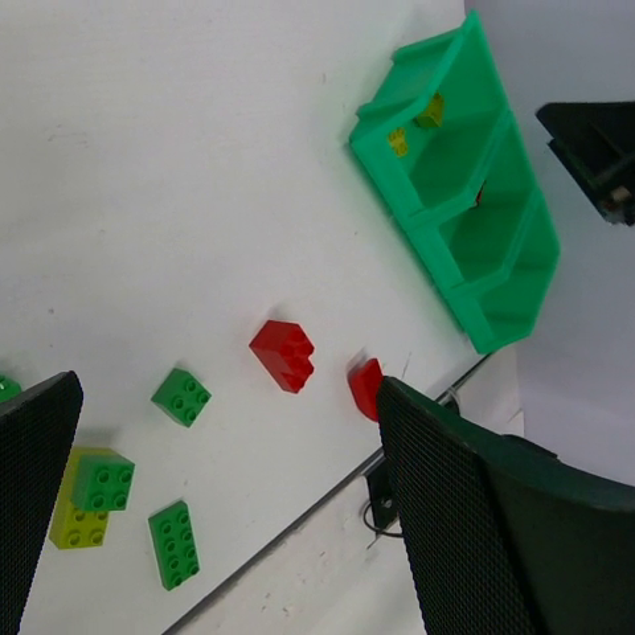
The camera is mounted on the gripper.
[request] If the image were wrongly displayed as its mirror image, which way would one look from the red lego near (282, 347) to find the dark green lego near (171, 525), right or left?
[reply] right
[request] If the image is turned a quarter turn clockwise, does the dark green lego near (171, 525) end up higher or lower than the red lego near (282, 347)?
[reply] higher
